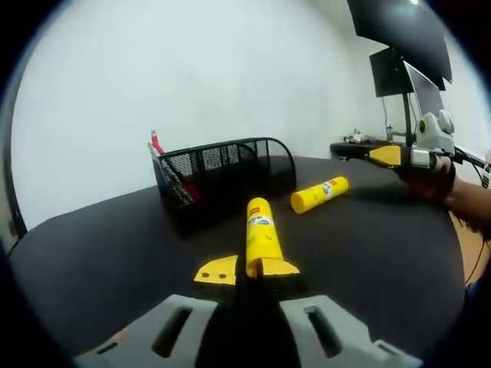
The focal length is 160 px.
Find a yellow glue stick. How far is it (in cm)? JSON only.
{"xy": [304, 199], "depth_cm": 20.4}
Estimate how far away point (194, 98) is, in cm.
51.8
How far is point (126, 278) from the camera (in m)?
0.11
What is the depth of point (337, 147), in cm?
112.4
